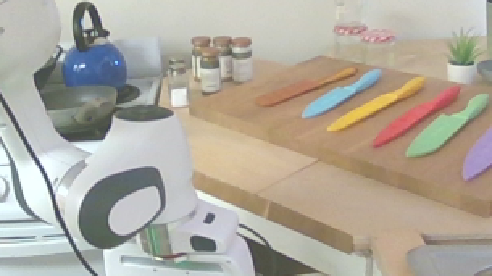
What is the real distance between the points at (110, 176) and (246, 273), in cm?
22.6
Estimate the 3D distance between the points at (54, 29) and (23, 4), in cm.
4.1
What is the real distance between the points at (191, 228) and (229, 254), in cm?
5.6
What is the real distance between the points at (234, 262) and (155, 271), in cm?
11.8
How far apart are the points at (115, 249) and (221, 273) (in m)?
0.146
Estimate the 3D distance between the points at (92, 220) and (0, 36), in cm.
21.8
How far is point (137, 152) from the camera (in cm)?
69.3
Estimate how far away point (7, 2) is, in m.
0.531
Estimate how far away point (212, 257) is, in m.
0.772
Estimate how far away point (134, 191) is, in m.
0.672
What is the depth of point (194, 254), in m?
0.768
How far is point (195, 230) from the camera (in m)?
0.749
